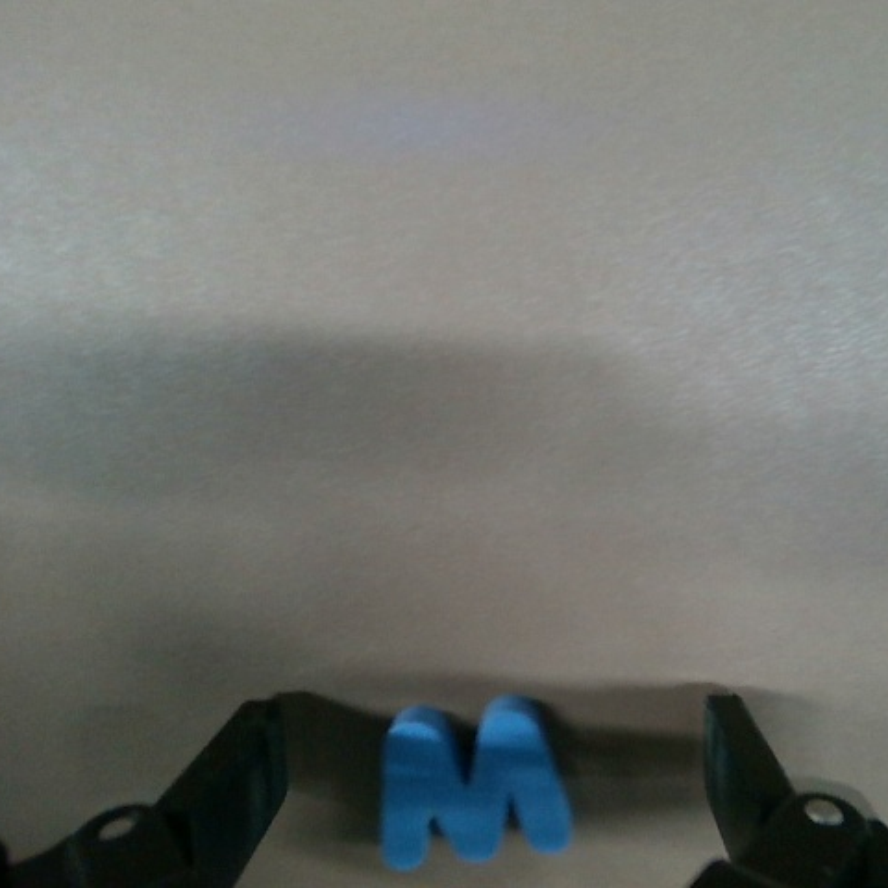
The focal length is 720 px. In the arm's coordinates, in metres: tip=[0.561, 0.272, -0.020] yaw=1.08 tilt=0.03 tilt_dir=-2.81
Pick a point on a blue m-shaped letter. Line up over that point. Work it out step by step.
Blue m-shaped letter: at (430, 790)
Spot straight below the gripper: (495, 707)
Gap right in the image ~ -0.011 m
Gap up in the image ~ -0.006 m
Image right, in the arm's axes = (cos(yaw), sin(yaw)) = (cos(1.08), sin(1.08)) = (0.471, 0.882)
Image up, in the arm's axes = (-sin(yaw), cos(yaw)) = (-0.882, 0.471)
Move = gap right * image right + gap up * image up = -0.011 * (0.471, 0.882) + (-0.006) * (-0.882, 0.471) = (0.000, -0.013) m
Goal = tip + move = (0.561, 0.272) + (0.000, -0.013) = (0.561, 0.259) m
Length of the move = sqrt(0.000**2 + (-0.013)**2) = 0.013 m
Lined up already (within 0.02 m)? 0.013 < 0.02, so yes
